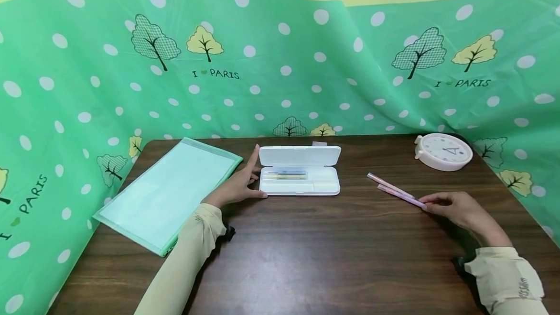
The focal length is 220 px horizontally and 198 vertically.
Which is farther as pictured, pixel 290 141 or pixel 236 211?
pixel 290 141

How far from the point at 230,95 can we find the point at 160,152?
0.996 feet

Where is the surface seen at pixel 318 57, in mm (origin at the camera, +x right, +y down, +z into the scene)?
(83, -236, 473)

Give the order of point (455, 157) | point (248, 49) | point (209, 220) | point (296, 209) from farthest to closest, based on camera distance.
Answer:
point (455, 157) > point (296, 209) > point (248, 49) > point (209, 220)

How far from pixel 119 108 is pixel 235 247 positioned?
49.3cm

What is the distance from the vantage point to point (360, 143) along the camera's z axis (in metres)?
0.684

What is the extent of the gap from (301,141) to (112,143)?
1.723 feet

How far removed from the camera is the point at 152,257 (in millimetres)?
467

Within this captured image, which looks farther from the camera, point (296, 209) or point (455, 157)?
point (455, 157)

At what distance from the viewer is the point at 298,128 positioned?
0.686 meters

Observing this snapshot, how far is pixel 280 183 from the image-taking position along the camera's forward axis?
581 millimetres

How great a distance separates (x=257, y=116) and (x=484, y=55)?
1.759 ft

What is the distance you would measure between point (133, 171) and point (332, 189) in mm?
559

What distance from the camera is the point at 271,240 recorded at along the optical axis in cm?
49.4

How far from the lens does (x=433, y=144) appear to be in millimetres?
632

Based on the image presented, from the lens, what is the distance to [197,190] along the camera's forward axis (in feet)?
1.947

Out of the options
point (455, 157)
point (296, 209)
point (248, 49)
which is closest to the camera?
point (248, 49)

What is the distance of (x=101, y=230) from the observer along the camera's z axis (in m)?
0.519

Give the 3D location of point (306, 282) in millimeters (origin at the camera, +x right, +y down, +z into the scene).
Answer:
(51, 267, 437)

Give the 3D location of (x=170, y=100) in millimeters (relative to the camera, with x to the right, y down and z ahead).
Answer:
(-301, -175, 598)

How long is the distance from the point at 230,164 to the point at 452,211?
525 mm

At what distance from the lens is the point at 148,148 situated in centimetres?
70.2
